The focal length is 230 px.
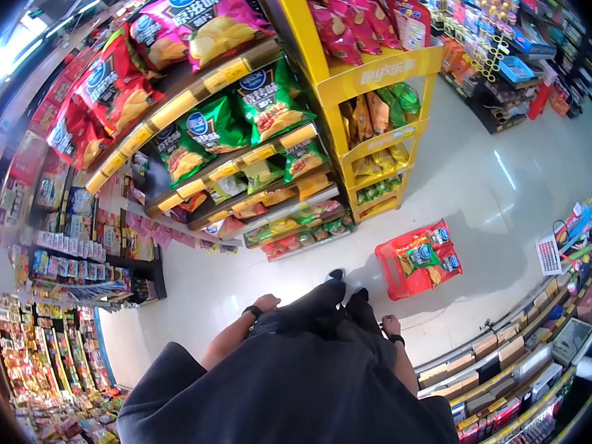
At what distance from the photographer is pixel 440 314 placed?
132.8 cm

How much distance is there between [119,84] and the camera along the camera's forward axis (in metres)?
0.270

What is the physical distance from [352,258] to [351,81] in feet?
4.118

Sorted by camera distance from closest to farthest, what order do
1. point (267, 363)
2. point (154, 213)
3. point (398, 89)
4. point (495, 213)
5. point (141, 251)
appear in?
point (267, 363) → point (398, 89) → point (154, 213) → point (495, 213) → point (141, 251)

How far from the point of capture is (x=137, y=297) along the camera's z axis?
1574mm

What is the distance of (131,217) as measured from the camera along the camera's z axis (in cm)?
57.5

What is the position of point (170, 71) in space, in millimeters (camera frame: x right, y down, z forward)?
(-298, -354, 385)

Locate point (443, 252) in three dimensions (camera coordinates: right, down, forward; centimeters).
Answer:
(66.8, 14.0, 86.7)

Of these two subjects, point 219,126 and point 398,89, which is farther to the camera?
point 398,89

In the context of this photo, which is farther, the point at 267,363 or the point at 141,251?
the point at 141,251

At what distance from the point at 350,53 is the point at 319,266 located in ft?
4.543

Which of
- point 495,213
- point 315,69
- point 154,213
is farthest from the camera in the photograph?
point 495,213

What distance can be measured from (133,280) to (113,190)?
151.3 cm

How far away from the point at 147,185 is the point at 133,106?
435 millimetres

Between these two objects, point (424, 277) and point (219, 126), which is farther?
point (424, 277)

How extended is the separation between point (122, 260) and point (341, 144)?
1971mm

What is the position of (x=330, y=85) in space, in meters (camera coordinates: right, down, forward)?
(0.071, -0.281, 0.402)

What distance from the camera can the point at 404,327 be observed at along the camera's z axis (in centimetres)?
127.2

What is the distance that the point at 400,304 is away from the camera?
140.3cm

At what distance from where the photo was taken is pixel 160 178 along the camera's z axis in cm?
67.3

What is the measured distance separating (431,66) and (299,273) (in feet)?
5.079

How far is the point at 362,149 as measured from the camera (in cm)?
68.8

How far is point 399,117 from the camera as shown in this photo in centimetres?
61.3
